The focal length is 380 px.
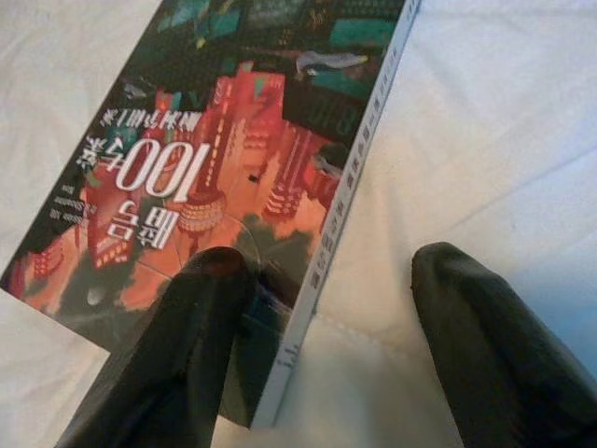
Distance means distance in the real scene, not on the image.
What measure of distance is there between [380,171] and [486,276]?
0.042 m

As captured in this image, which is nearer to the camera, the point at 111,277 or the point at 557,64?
the point at 557,64

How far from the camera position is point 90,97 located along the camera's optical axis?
210mm

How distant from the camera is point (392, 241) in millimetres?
104

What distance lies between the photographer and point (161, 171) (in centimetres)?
14.1

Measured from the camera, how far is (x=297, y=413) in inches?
3.76

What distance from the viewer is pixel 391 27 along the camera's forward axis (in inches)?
4.99

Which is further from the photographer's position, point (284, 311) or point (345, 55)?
point (345, 55)

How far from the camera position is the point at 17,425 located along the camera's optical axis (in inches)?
4.93

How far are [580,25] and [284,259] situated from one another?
106 mm

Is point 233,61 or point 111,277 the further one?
point 233,61

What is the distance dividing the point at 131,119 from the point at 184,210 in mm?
67

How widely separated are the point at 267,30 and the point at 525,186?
4.47 inches

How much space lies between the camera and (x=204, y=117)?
0.145m

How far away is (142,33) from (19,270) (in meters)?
0.146

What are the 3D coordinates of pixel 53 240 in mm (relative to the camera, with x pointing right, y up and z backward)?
(-99, -6, -151)

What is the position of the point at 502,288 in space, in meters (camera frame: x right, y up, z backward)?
(0.041, -0.013, -0.078)

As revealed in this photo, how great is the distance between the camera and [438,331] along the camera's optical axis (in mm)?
92

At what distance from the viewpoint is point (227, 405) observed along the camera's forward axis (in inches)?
3.66

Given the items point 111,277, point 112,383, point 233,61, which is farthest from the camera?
point 233,61

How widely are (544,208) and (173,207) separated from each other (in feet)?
0.354

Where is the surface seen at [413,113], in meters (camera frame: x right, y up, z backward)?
(0.033, 0.033, -0.114)

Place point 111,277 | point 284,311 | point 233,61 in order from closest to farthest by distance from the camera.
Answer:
1. point 284,311
2. point 111,277
3. point 233,61
